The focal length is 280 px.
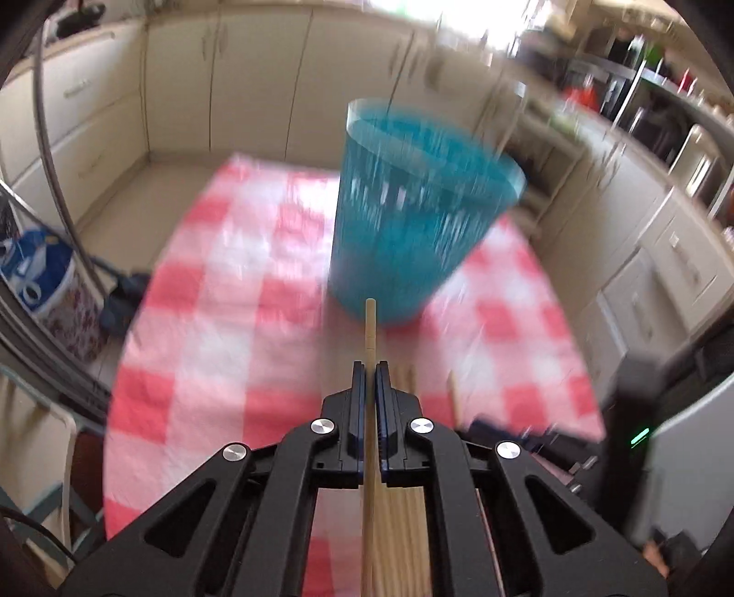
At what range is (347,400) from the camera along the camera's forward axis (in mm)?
94

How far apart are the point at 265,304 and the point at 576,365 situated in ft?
1.280

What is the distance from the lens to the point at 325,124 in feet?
3.219

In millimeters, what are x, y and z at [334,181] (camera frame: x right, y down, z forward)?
(-46, -179, 404)

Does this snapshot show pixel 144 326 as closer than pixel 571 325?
Yes

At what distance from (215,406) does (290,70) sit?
1.130 metres

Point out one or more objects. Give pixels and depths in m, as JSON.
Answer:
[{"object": "teal perforated basket", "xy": [413, 220], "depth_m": 0.162}]

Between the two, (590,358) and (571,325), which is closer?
(590,358)

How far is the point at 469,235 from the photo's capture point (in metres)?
0.175

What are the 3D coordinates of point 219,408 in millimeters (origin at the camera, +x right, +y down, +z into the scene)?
(-108, 81, 178)

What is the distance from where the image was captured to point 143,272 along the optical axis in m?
0.685

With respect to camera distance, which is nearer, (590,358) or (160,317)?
(160,317)

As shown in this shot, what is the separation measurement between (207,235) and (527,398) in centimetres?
38.8

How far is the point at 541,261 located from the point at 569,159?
0.463m

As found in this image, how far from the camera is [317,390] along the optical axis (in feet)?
0.697

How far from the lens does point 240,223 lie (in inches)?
11.59

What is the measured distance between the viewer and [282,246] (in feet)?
0.961

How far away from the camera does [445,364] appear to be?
0.848ft
